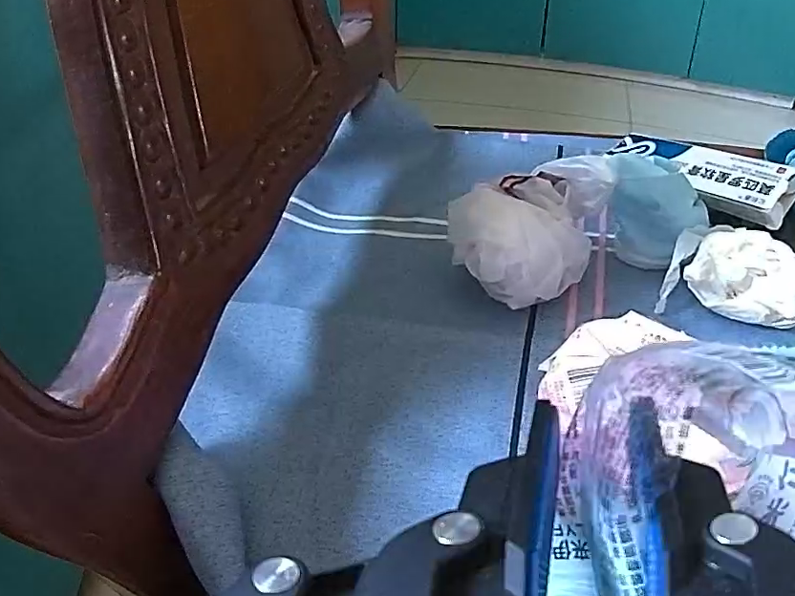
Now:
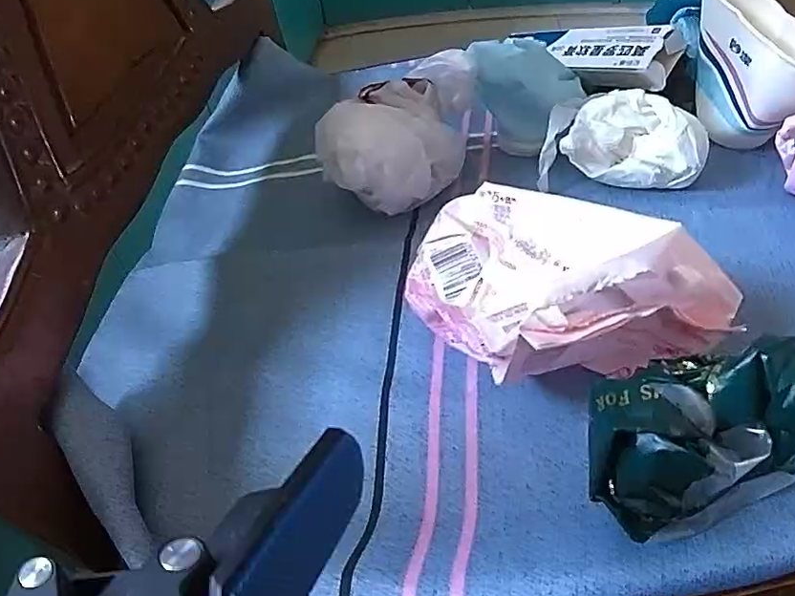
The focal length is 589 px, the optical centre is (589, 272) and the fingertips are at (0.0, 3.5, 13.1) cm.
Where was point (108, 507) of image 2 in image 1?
[221, 577]
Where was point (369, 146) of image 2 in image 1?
[512, 244]
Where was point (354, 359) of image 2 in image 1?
[473, 452]
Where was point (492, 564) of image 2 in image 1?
out of view
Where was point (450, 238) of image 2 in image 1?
[590, 357]
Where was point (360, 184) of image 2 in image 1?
[495, 278]
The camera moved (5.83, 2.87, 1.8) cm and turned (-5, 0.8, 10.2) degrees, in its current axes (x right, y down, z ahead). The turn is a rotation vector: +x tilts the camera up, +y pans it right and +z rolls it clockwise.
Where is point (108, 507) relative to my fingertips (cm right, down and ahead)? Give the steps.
Same point in image 1: (221, 577)
Lens distortion: too large to triangulate
Depth by eye ~ 14.0 cm
Right of the camera ~ -16.7 cm
Down from the camera ~ 8.1 cm
Offset = (right, down, depth) - fingertips = (-16.7, 8.1, 14.0) - (0.0, 3.5, 13.1) = (-16.7, 4.6, 0.9) cm
If I closed now, would that point be between the fingertips? no
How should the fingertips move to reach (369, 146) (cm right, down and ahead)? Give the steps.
Same point in image 1: (512, 244)
Lens distortion: too large to triangulate
Depth by eye ~ 25.8 cm
Right of the camera ~ -10.3 cm
Down from the camera ~ -5.9 cm
Offset = (right, down, depth) - fingertips = (-10.3, -5.9, 25.8) - (0.0, 3.5, 13.1) = (-10.3, -9.4, 12.7) cm
If I closed now, would that point be between the fingertips? no
